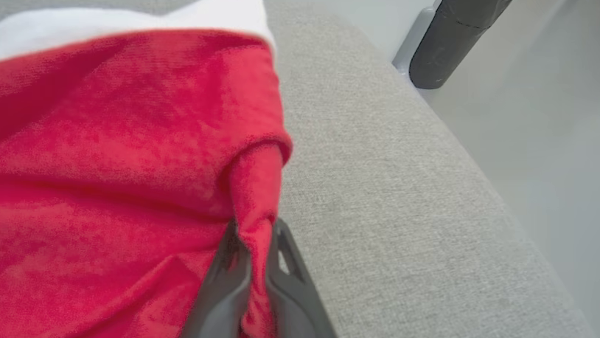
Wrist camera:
Prompt: What distance separates the bin at (x=462, y=24) from the camera? Tell me briefly.
Response: I'd say 993 millimeters.

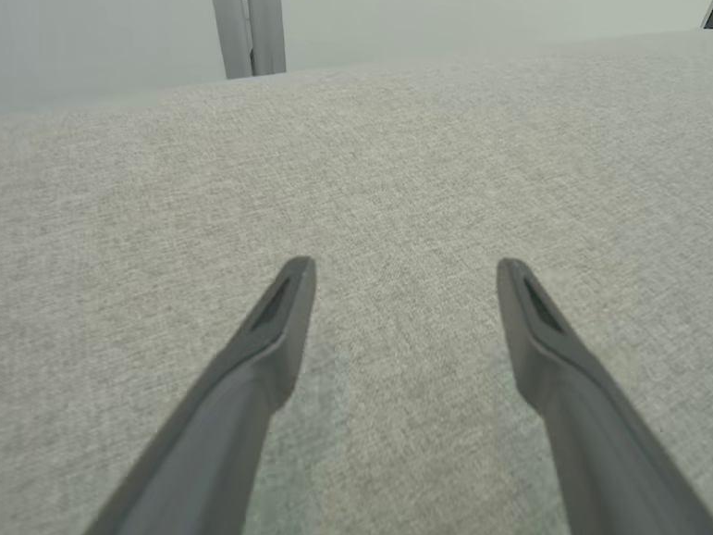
Prompt: What distance separates the surface at (x=384, y=212) from the camera? Tell me briefly.
Response: I'd say 175 millimeters.

